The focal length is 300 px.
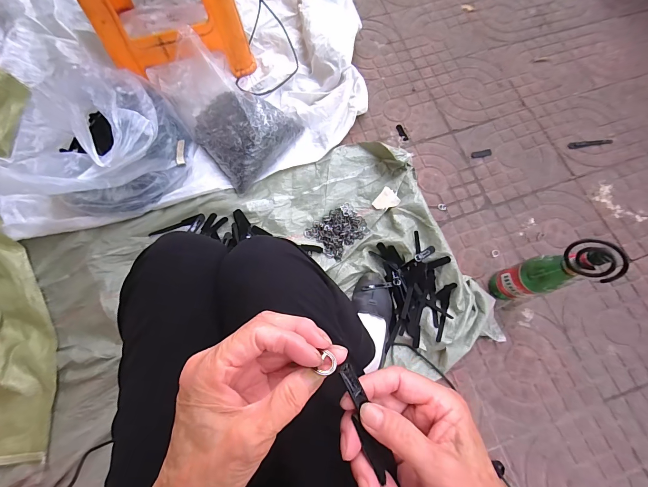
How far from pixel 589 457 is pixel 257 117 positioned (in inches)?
40.84

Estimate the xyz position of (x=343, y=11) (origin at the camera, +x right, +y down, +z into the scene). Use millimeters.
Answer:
(56, -659, 860)

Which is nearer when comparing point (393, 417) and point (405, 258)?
point (393, 417)

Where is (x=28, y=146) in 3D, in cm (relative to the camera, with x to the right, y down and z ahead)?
(-57.0, -18.8, 58.3)

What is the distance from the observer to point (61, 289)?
710mm

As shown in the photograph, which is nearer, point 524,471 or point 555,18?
point 524,471

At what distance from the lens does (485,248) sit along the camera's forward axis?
0.77 m

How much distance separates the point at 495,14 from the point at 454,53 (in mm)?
223

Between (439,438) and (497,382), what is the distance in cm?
58.4

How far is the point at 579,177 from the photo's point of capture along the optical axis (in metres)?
0.78

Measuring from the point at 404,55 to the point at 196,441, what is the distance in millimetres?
1072

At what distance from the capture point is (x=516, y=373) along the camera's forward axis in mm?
680

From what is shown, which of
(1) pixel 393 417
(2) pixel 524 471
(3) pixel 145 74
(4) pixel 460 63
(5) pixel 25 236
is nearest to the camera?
(1) pixel 393 417

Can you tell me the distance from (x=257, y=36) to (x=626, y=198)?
110.4cm

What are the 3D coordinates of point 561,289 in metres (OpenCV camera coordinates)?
(0.568, 0.109, 0.724)

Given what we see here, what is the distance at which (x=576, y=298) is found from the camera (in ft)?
2.36

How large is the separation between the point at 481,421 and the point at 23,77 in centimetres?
148.1

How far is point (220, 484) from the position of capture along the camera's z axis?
0.548 ft

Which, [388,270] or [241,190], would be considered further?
[241,190]

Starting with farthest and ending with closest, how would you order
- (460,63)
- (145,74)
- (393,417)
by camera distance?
1. (460,63)
2. (145,74)
3. (393,417)

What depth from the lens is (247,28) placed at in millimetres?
908

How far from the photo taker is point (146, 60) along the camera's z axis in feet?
2.57

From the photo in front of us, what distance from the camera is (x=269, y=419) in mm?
181
